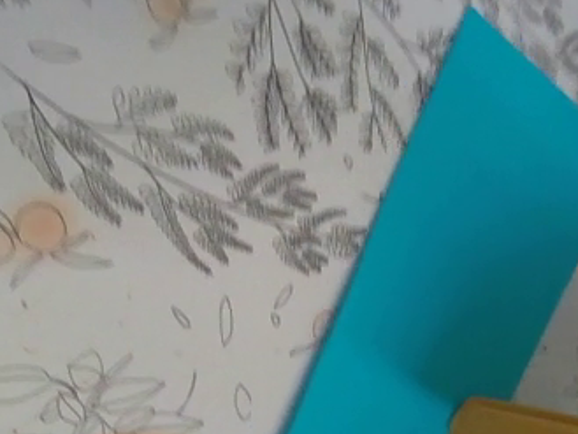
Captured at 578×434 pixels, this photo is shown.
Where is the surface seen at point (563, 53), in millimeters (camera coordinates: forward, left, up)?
(263, -97, 58)

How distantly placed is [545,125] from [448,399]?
103 mm

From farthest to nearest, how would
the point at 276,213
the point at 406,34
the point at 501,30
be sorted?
the point at 501,30
the point at 406,34
the point at 276,213

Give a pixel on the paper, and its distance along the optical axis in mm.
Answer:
(434, 348), 232 mm

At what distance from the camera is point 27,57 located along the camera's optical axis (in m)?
0.15

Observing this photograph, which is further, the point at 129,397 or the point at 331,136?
the point at 331,136

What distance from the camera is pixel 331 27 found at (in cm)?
19.8

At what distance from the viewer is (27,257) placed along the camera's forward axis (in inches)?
5.94

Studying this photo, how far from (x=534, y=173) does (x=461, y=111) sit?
0.04 meters

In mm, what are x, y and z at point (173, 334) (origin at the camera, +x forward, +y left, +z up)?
(175, 30, -30)

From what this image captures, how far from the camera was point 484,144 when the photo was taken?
240mm

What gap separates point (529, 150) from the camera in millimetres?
254

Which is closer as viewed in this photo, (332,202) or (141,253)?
(141,253)

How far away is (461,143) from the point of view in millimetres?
234

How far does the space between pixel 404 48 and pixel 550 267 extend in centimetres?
10.8

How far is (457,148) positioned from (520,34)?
4.8cm

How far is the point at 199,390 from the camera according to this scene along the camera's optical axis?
0.18 metres

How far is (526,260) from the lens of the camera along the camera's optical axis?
0.26 meters
